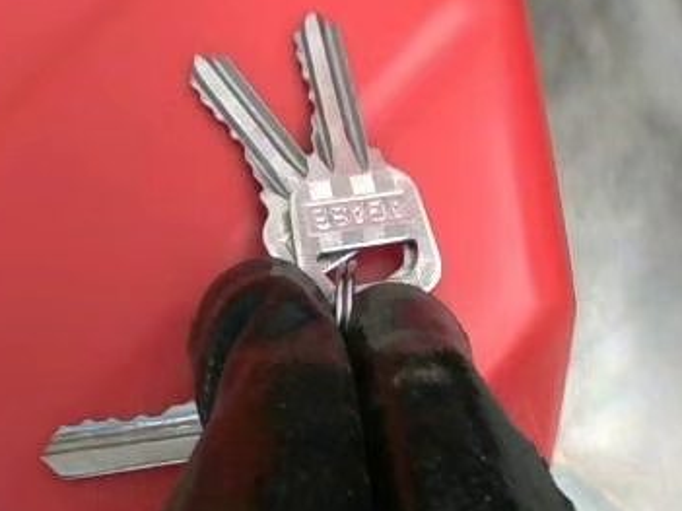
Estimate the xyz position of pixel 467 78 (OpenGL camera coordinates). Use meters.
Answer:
(0.020, 0.028, -0.128)

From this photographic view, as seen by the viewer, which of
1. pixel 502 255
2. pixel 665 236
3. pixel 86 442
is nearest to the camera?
pixel 86 442

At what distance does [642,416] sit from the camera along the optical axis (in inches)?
21.82

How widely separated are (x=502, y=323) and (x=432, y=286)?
1.8cm

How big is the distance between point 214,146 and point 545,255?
2.23 inches

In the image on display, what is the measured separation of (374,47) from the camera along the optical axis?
124mm

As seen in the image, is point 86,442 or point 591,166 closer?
point 86,442

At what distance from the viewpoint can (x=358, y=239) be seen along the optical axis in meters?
0.11

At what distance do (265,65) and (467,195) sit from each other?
3.7 centimetres

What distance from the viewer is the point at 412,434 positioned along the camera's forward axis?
0.201 feet

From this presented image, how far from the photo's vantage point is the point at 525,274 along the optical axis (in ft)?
0.42

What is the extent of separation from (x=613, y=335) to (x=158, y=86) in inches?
19.98

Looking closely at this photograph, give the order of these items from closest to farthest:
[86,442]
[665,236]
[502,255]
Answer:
[86,442]
[502,255]
[665,236]

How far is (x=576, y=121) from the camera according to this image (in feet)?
1.99

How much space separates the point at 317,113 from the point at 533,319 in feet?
0.16

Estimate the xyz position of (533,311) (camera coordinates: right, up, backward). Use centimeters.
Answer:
(3.1, -0.9, -12.9)

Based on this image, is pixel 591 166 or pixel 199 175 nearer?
pixel 199 175

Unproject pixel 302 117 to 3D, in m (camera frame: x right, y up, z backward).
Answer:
(-0.006, 0.021, -0.121)

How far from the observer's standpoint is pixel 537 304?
13.0 cm

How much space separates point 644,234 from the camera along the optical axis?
23.14 inches

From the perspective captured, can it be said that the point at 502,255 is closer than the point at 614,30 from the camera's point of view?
Yes

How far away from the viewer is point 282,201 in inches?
4.42

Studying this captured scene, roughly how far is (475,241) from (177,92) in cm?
5.1
